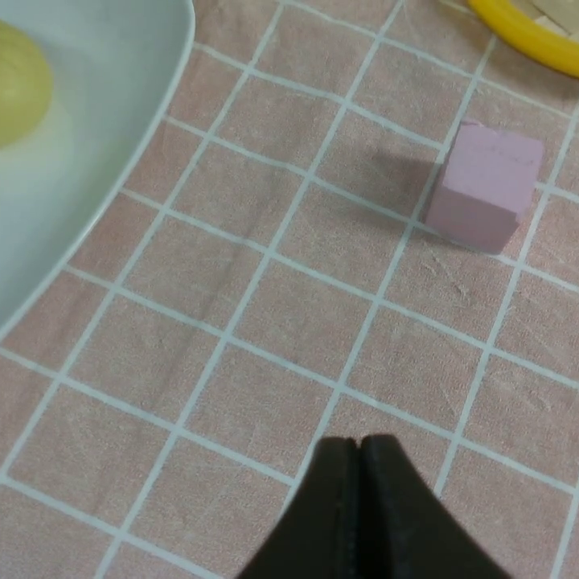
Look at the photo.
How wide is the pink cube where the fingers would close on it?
~3.6 centimeters
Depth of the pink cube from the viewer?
~27.7 centimeters
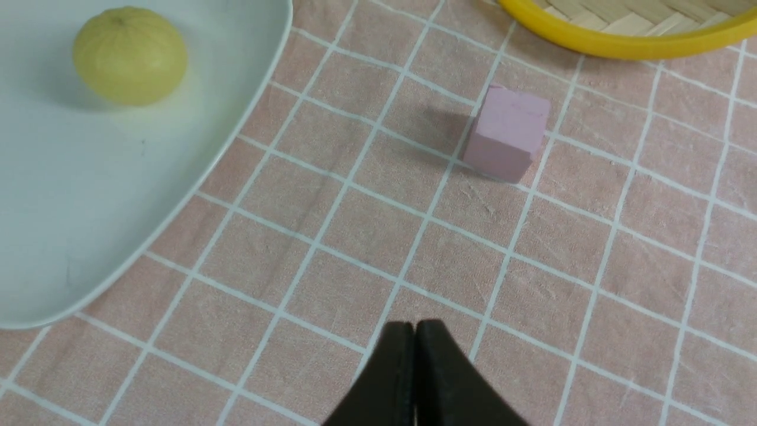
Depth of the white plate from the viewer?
~28.7 centimeters
